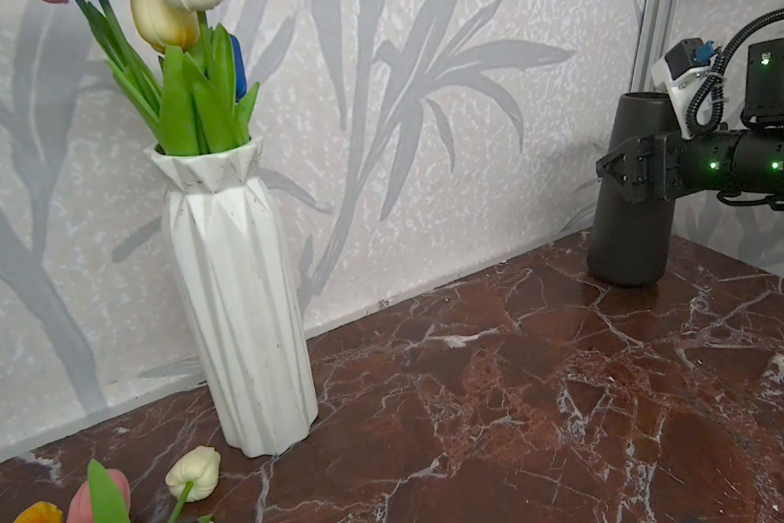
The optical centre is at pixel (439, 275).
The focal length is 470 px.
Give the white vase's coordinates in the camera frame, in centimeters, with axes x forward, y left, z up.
(30.7, 14.3, 3.7)
